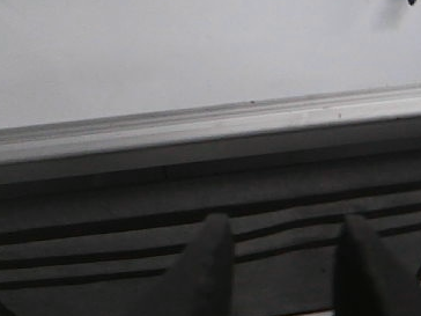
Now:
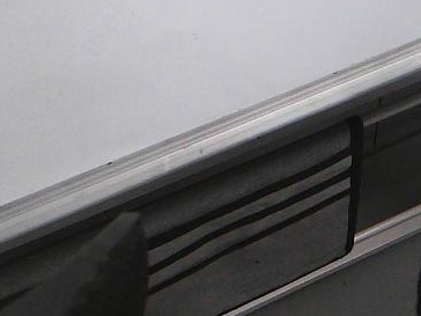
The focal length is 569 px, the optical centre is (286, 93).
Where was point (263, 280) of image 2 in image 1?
[320, 294]
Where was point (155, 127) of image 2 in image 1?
[303, 79]
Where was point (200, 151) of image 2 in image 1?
[339, 115]
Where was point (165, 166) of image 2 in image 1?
[303, 120]
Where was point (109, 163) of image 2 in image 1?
[251, 102]
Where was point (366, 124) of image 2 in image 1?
out of view
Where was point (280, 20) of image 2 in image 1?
out of view
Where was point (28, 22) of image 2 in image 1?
out of view
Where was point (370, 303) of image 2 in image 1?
out of view
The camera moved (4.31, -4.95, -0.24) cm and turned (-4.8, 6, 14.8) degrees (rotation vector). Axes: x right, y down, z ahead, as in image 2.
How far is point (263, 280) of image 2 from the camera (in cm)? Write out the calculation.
Match in image 1: (320, 294)
Lens distortion: small
With the camera's turn undone = (320, 294) rotated by (4.8, -6, -14.8) degrees = (304, 234)
Shift in y = 234 − 280 = -46 px
Pixels from centre = 234 − 93 = 141 px
Depth = (focal length × move down − pixels from centre × move ahead) ÷ shift = (569 × (-4.95) − 141 × (-0.24)) ÷ (-46) = (-2816.55 − (-33.84)) ÷ (-46) = -2782.71 ÷ (-46) = 60.5 cm
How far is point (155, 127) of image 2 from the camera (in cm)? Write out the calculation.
Match in image 1: (303, 79)
Lens distortion: small
With the camera's turn undone = (303, 79) rotated by (4.8, -6, -14.8) degrees = (234, 35)
Shift in y = 35 − 127 = -92 px
Pixels from centre = 35 − 93 = -58 px
Depth = (focal length × move down − pixels from centre × move ahead) ÷ shift = (569 × (-4.95) − (-58) × (-0.24)) ÷ (-92) = (-2816.55 − 13.92) ÷ (-92) = -2830.47 ÷ (-92) = 30.8 cm
